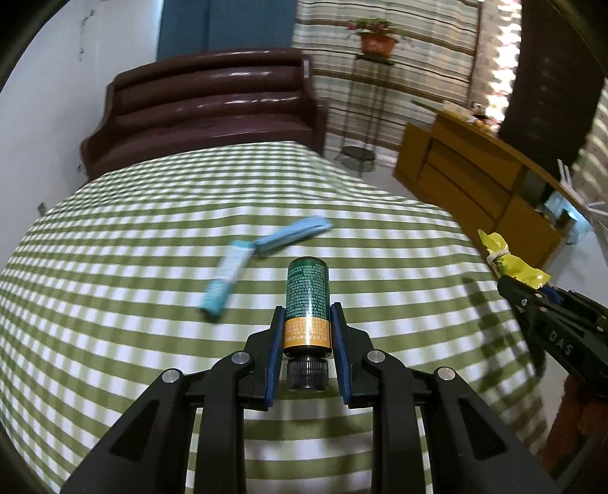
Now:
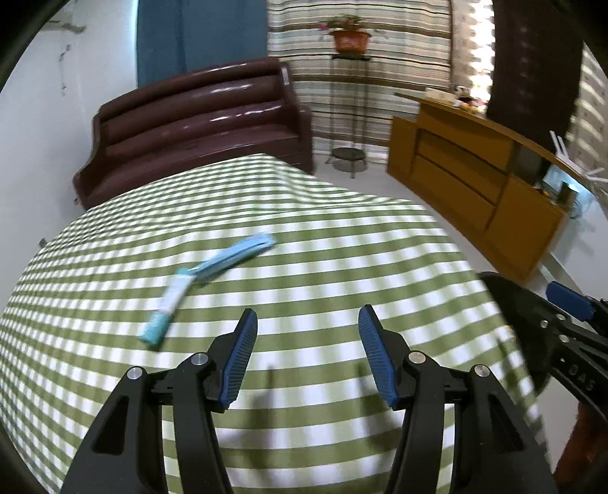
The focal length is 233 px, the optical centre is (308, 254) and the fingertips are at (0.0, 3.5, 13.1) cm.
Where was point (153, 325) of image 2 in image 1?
[213, 295]
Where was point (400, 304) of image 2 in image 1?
[439, 292]
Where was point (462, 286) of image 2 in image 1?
[483, 283]
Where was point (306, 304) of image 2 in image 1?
[365, 284]
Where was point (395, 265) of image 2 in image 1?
[432, 260]
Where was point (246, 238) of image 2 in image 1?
[303, 219]
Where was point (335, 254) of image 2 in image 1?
[384, 244]
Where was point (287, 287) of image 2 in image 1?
[347, 267]
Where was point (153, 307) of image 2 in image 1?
[206, 276]
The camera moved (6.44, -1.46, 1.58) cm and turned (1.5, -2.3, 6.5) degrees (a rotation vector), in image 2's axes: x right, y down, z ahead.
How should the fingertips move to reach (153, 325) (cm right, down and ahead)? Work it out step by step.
In image 1: (213, 295)
Lens distortion: too large to triangulate
Depth ≈ 15.3 cm
Right of the camera ≈ -12.7 cm
Down from the camera ≈ 5.8 cm
Offset = (right, down, depth) − fingertips = (-12.7, 5.8, 15.3) − (0.0, 3.5, 13.1) = (-12.7, 2.3, 2.2) cm
Between the fingers? no
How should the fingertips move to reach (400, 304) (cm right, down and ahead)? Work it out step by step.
In image 1: (439, 292)
Lens distortion: too large to triangulate
Depth ≈ 18.0 cm
Right of the camera ≈ 7.7 cm
Down from the camera ≈ 4.1 cm
Offset = (right, down, depth) − fingertips = (7.7, 4.1, 18.0) − (0.0, 3.5, 13.1) = (7.7, 0.6, 4.9) cm
Between the fingers? no
